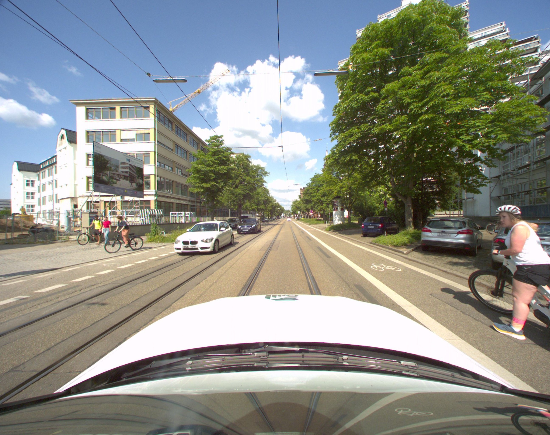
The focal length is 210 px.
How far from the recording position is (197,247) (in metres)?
8.77

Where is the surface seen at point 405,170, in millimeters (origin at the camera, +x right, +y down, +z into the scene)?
(7904, -2828, 12844)

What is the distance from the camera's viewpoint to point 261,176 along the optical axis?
115ft

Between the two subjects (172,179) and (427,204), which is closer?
(427,204)

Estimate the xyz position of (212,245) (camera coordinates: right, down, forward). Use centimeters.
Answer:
(-284, 124, 887)

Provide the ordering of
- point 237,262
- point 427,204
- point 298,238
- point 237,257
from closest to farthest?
point 237,262, point 237,257, point 298,238, point 427,204

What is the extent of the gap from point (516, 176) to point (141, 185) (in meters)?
32.4

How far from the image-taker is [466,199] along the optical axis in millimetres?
23194

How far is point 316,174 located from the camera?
45.7 meters

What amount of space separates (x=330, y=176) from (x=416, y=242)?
14.6 meters

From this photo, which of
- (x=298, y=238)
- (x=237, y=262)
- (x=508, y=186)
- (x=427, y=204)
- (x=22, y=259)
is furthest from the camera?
(x=508, y=186)

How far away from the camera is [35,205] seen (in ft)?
221

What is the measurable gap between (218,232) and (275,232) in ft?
40.8

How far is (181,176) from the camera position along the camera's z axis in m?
43.0

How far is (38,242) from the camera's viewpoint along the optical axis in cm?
1352

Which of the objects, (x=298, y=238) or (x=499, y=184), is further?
(x=499, y=184)

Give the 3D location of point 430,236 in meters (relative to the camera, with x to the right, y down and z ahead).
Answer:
(6.08, 0.81, 8.28)

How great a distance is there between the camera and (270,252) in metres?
8.87

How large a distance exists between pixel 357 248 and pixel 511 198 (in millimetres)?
21271

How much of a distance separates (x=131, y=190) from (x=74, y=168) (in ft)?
129

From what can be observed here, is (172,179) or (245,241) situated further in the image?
(172,179)

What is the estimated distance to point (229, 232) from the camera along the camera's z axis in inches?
444

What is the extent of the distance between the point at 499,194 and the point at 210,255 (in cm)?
2908
